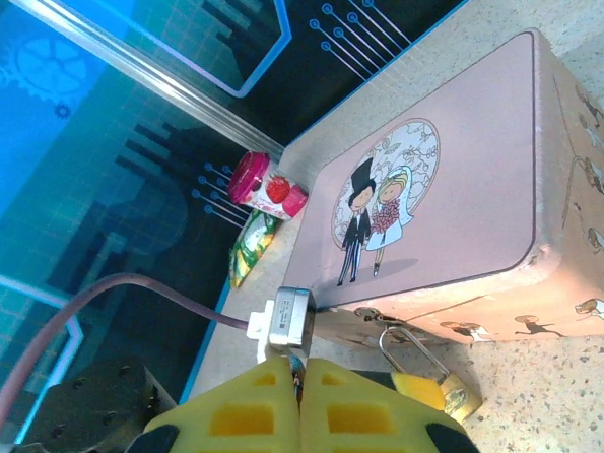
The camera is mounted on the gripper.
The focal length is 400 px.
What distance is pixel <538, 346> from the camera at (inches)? 9.5
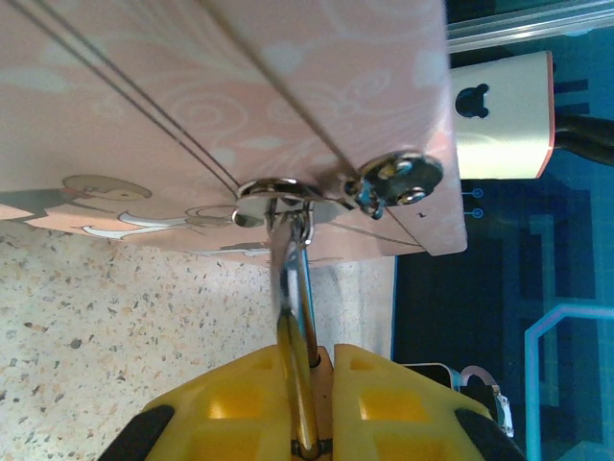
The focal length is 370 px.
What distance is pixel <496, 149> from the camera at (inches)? 17.5
